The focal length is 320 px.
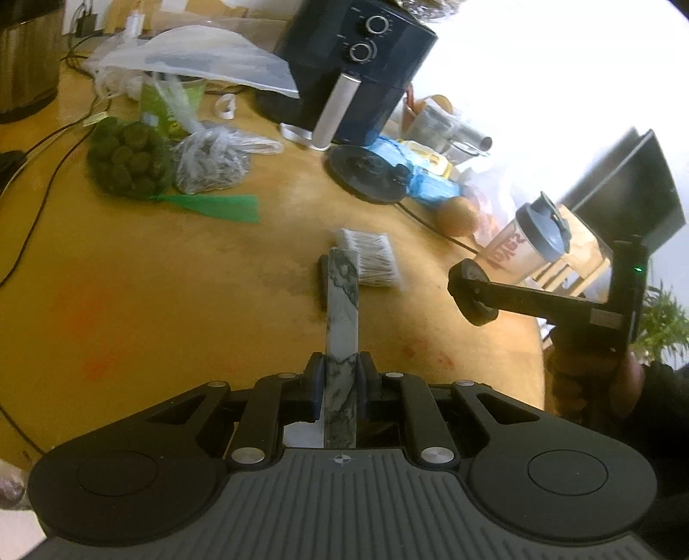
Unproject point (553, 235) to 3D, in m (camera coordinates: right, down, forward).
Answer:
(0.267, -0.066, 0.340)

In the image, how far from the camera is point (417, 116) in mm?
559

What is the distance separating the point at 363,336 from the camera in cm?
33.4

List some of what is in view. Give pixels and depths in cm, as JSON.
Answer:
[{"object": "wooden table", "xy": [172, 280], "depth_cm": 26.6}]

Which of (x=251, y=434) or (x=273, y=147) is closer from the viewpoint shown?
(x=251, y=434)

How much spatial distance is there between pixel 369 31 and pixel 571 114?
79.8 cm

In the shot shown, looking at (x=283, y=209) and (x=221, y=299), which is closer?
(x=221, y=299)

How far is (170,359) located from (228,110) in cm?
40.7

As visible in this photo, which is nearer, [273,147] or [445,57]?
[273,147]

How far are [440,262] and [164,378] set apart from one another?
40.5 centimetres

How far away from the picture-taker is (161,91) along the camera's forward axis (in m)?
0.265

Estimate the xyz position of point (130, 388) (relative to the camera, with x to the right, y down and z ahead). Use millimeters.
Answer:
(-167, 79, 199)

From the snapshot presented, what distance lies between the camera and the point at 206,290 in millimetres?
278

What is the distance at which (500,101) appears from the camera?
75.0 centimetres

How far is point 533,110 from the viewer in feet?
2.428

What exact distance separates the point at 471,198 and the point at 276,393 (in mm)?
572

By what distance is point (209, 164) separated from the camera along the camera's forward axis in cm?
33.8

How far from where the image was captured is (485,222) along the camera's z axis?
0.550 m
